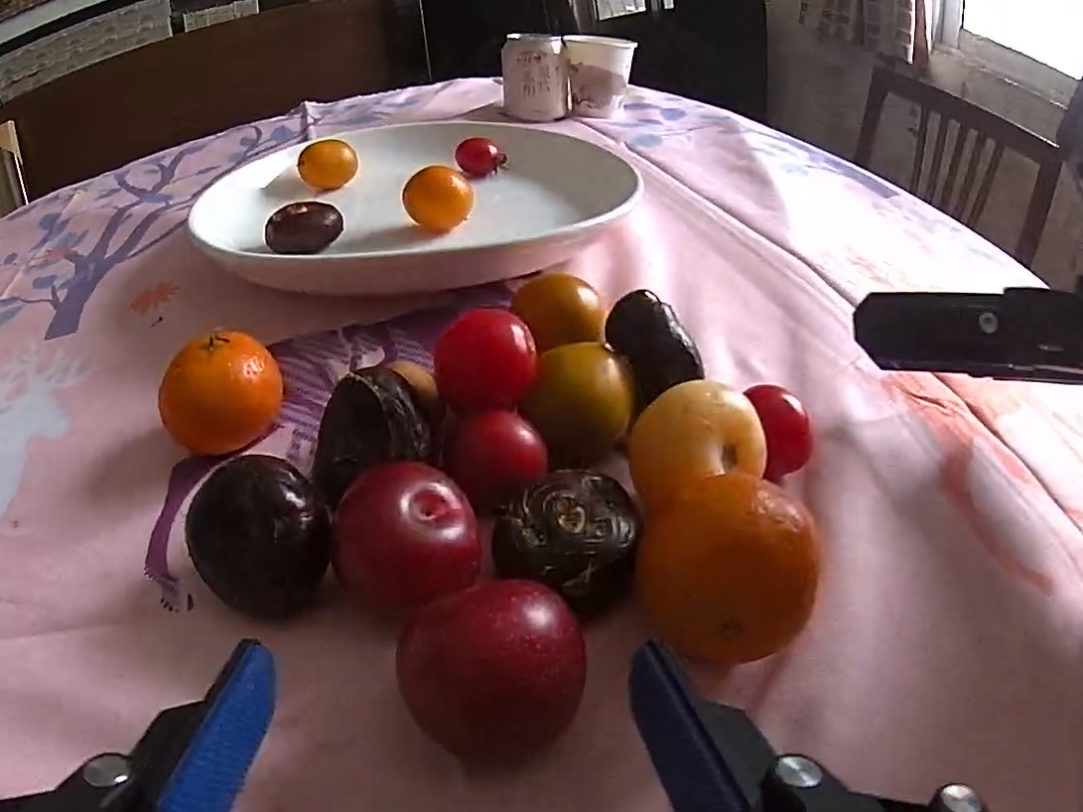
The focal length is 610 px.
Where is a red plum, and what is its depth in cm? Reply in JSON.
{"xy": [492, 687], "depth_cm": 11.2}
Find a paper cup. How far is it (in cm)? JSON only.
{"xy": [600, 73], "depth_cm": 48.0}
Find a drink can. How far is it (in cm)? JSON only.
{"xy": [537, 76], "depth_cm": 48.0}
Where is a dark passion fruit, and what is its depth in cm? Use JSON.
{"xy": [304, 227], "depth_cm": 29.2}
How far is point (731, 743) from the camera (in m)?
0.077
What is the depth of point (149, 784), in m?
0.069
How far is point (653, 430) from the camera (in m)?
0.161
